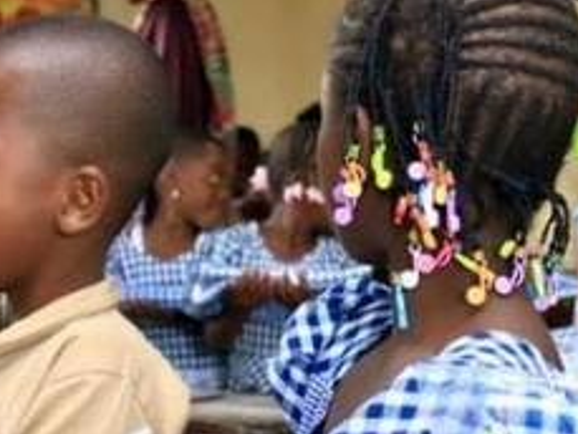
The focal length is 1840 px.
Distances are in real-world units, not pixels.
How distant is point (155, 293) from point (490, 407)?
13.4 ft

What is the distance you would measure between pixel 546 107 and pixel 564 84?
0.04 metres

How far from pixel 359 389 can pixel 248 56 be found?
23.0 feet

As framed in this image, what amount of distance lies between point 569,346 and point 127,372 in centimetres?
80

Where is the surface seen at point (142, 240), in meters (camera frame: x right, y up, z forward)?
(-0.42, -0.07, 5.45)

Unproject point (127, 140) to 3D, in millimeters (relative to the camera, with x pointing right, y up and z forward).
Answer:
(-184, 88, 2186)

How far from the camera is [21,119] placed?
2.11 meters

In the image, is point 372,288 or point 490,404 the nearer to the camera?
point 490,404

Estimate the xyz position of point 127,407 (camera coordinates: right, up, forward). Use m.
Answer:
(-0.17, -0.21, 2.03)

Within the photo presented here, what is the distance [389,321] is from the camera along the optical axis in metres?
1.75

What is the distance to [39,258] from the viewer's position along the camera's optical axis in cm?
213

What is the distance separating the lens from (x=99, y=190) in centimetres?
216

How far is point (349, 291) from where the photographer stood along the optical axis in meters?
1.81

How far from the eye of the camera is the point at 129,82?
2.19 metres

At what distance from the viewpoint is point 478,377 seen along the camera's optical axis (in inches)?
47.0

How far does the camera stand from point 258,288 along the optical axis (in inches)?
192

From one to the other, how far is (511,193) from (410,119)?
12 cm

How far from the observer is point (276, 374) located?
5.92ft

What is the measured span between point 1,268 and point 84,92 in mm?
221
